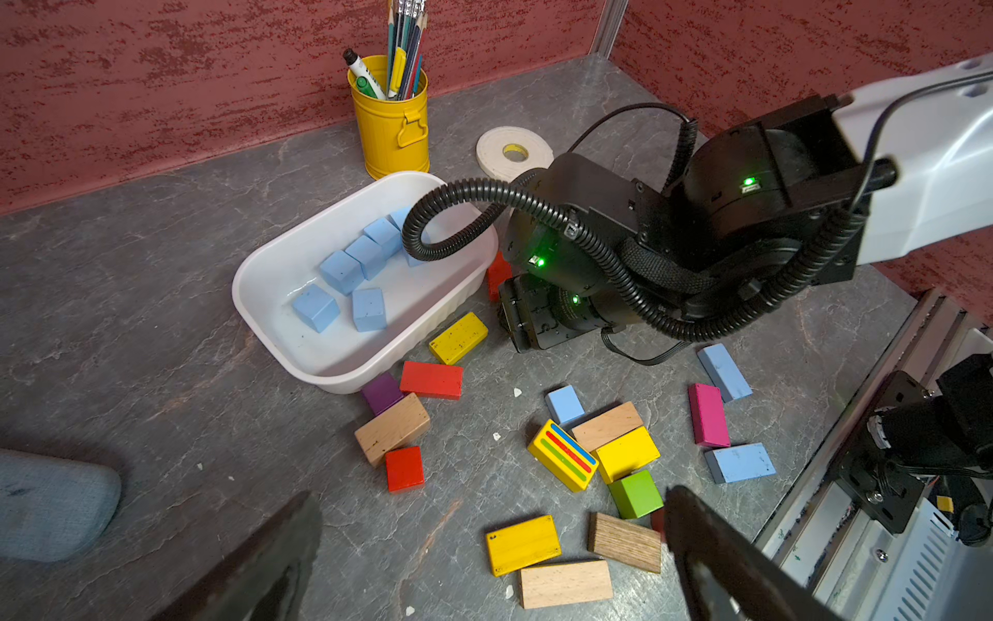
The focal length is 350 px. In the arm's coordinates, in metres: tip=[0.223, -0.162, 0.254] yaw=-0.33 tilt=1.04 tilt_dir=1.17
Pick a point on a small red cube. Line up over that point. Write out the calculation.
Small red cube: pixel (404, 467)
Where the gripper would land: (456, 533)
Error right in the picture ≈ -0.047 m
Error up in the picture ≈ 0.044 m
Picture right, in the arm's axes = (cos(yaw), sin(yaw)) = (cos(-0.33), sin(-0.33)) = (0.946, -0.324)
Picture up, in the arm's axes = (-sin(yaw), cos(yaw)) = (0.324, 0.946)
Move = error right · picture right + error up · picture up = -0.047 · (0.946, -0.324) + 0.044 · (0.324, 0.946) = (-0.030, 0.057) m
New position = tip + move = (0.223, -0.162) + (-0.030, 0.057) = (0.193, -0.105) m
Distance to move = √((-0.030)² + 0.057²) = 0.064 m
Already lined up (within 0.02 m)? 0.064 ≥ 0.02, so no
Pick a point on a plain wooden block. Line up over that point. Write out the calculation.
Plain wooden block: pixel (392, 428)
Where the gripper would land: (456, 533)
Error right in the picture ≈ -0.061 m
Error up in the picture ≈ 0.073 m
Picture right, in the arm's axes = (cos(yaw), sin(yaw)) = (cos(-0.33), sin(-0.33)) = (0.946, -0.324)
Picture up, in the arm's axes = (-sin(yaw), cos(yaw)) = (0.324, 0.946)
Move = error right · picture right + error up · picture up = -0.061 · (0.946, -0.324) + 0.073 · (0.324, 0.946) = (-0.034, 0.089) m
New position = tip + move = (0.223, -0.162) + (-0.034, 0.089) = (0.189, -0.073) m
Distance to move = √((-0.034)² + 0.089²) = 0.095 m
Already lined up (within 0.02 m)? 0.095 ≥ 0.02, so no
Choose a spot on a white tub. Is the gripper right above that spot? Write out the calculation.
White tub: pixel (280, 280)
Where the gripper would land: (456, 533)
Error right in the picture ≈ -0.197 m
Error up in the picture ≈ 0.211 m
Picture right, in the arm's axes = (cos(yaw), sin(yaw)) = (cos(-0.33), sin(-0.33)) = (0.946, -0.324)
Picture up, in the arm's axes = (-sin(yaw), cos(yaw)) = (0.324, 0.946)
Move = error right · picture right + error up · picture up = -0.197 · (0.946, -0.324) + 0.211 · (0.324, 0.946) = (-0.118, 0.263) m
New position = tip + move = (0.223, -0.162) + (-0.118, 0.263) = (0.105, 0.101) m
Distance to move = √((-0.118)² + 0.263²) = 0.288 m
Lined up (within 0.02 m)? 0.288 ≥ 0.02, so no
